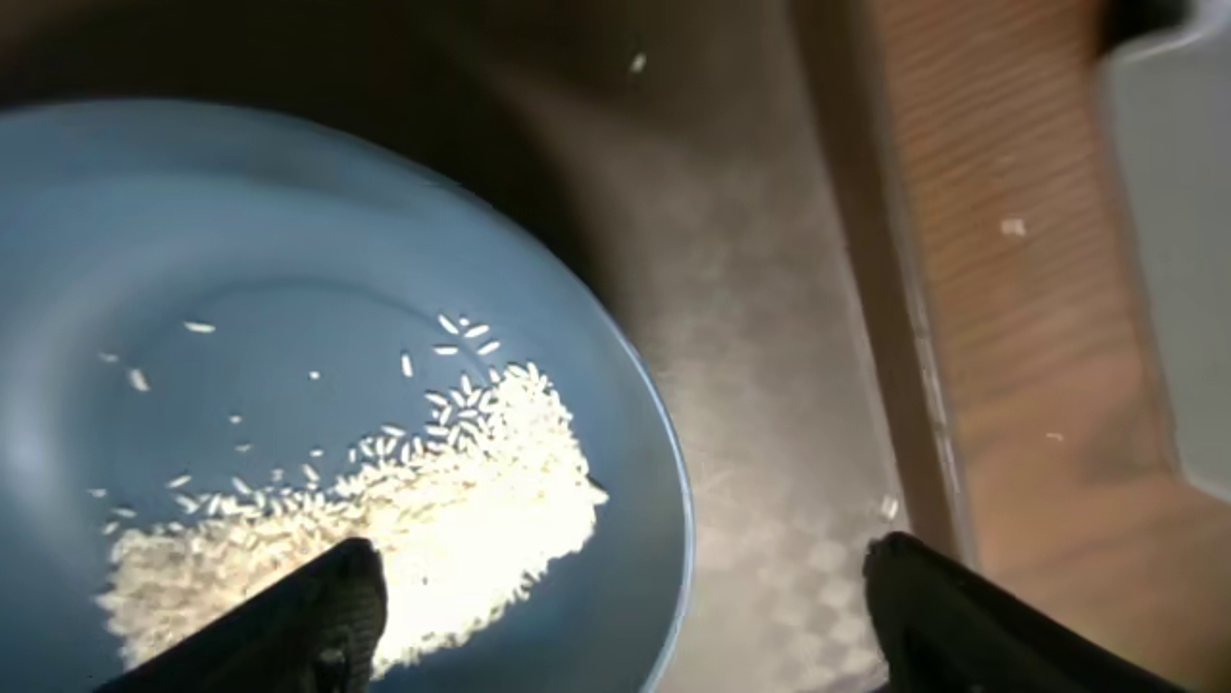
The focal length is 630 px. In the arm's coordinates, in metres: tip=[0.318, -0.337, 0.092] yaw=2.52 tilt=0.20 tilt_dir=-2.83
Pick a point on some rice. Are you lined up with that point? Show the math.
Rice: pixel (387, 520)
Going straight down, the gripper lands at: (580, 382)
Offset right in the picture ≈ -0.059 m
Offset up in the picture ≈ -0.045 m
Picture right, in the arm's axes = (cos(yaw), sin(yaw)) = (cos(2.52), sin(2.52)) = (-0.813, 0.582)
Picture up, in the arm's axes = (-sin(yaw), cos(yaw)) = (-0.582, -0.813)
Move = offset right * picture right + offset up * picture up = -0.059 * (-0.813, 0.582) + (-0.045) * (-0.582, -0.813) = (0.074, 0.002) m
Goal = tip + move = (0.318, -0.337) + (0.074, 0.002) = (0.392, -0.335) m
Length of the move = sqrt(0.074^2 + 0.002^2) = 0.074 m
Lined up (within 0.02 m)? 0.074 >= 0.02, so no
